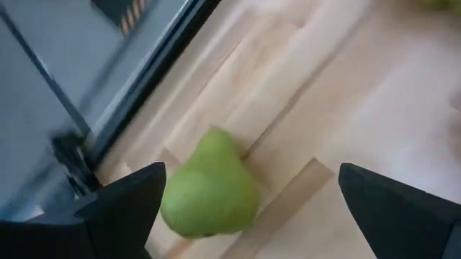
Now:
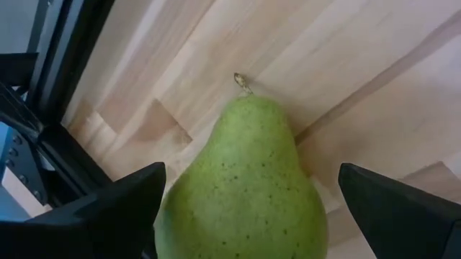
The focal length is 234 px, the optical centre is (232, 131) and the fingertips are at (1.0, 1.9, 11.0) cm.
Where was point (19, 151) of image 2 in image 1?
[60, 192]
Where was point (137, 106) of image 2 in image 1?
[152, 152]
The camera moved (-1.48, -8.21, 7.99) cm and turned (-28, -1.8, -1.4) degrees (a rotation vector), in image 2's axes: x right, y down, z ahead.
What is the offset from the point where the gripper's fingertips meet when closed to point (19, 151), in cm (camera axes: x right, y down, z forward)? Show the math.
Match in image 1: (60, 192)
Lens distortion: small
With the camera's turn undone = (60, 192) rotated by (28, 1.8, 1.4) degrees = (71, 71)
Disparity in y = 71 − 151 = -80 px
Pixels from centre = 71 − 131 = -60 px
Depth = (focal length × move down − pixels from centre × move ahead) / disparity = (234 × (-8.21) − (-60) × 7.99) / (-80) = (-1921.14 − (-479.4)) / (-80) = -1441.74 / (-80) = 18.0 cm
Right of the camera ≈ -16.6 cm
Down from the camera ≈ 1.6 cm
From the fingertips = (right, down, depth) − fingertips = (-16.6, 1.6, 18.0) − (1.0, 1.9, 11.0) = (-17.6, -0.3, 7.0) cm
Would the fingertips close on that exact spot? no
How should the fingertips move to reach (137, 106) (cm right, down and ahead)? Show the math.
Match in image 1: (152, 152)
Lens distortion: small
With the camera's turn undone = (152, 152) rotated by (28, 1.8, 1.4) degrees = (155, 31)
Disparity in y = 31 − 106 = -75 px
Pixels from centre = 31 − 131 = -100 px
Depth = (focal length × move down − pixels from centre × move ahead) / disparity = (234 × (-8.21) − (-100) × 7.99) / (-75) = (-1921.14 − (-799)) / (-75) = -1122.14 / (-75) = 15.0 cm
Right of the camera = (x − centre x) × depth / focal length = (137 − 232) × 15.0 / 234 = -6.1 cm
Down from the camera = (y − centre y) × depth / focal length = (106 − 131) × 15.0 / 234 = -1.6 cm
From the fingertips = (right, down, depth) − fingertips = (-6.1, -1.6, 15.0) − (1.0, 1.9, 11.0) = (-7.1, -3.5, 4.0) cm
Would the fingertips close on that exact spot? no
